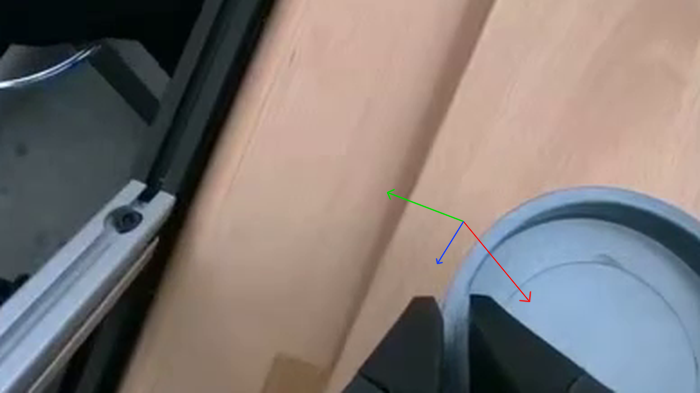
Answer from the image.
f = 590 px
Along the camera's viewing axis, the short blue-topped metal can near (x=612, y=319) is 4.3in out.
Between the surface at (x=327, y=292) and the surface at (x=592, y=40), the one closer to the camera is the surface at (x=592, y=40).
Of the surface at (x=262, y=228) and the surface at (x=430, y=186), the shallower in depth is the surface at (x=430, y=186).
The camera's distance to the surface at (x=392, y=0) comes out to 9.7in.
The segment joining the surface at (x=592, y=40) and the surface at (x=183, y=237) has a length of 6.7in.
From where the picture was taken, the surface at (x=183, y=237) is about 9.4in away.
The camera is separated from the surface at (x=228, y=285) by 9.2in.
